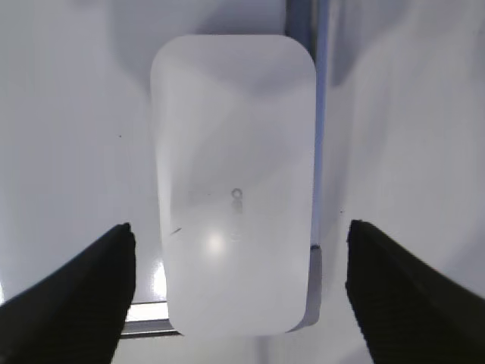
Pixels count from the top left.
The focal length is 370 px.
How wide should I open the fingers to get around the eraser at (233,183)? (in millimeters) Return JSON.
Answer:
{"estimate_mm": 59}
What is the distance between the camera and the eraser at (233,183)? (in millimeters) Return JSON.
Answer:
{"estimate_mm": 143}
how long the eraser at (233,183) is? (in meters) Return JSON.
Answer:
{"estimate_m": 0.129}
